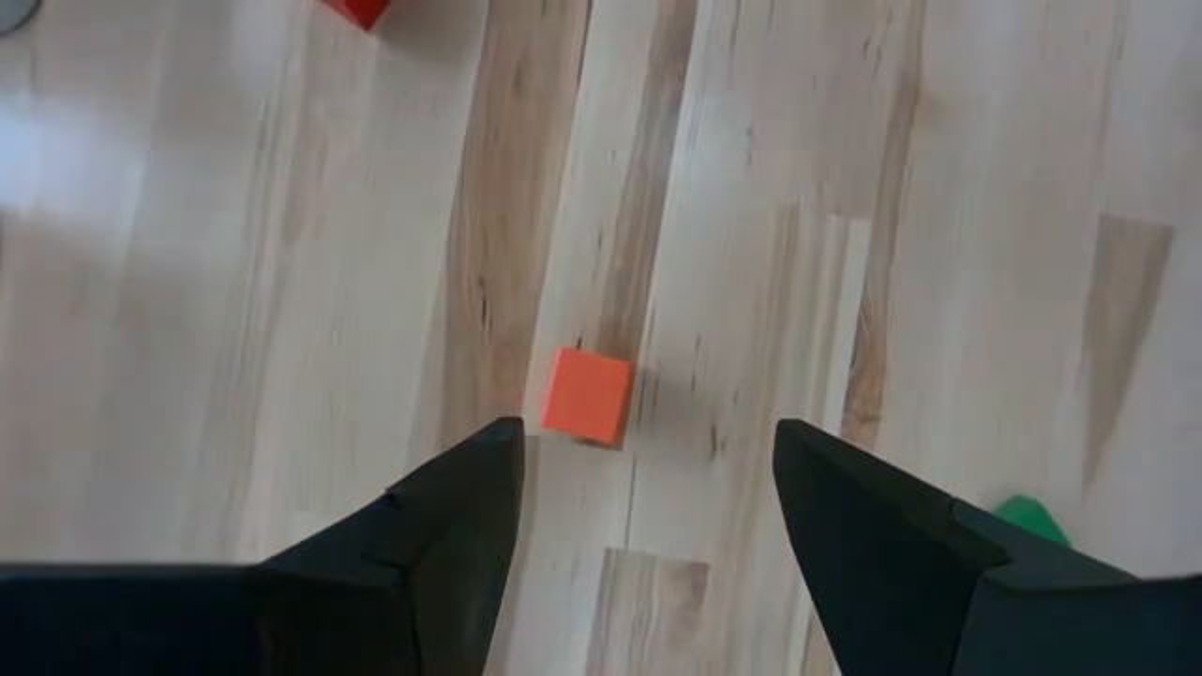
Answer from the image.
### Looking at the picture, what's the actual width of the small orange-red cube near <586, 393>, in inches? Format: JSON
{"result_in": 1.2}

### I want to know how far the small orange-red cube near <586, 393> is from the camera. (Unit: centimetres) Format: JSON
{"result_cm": 22.6}

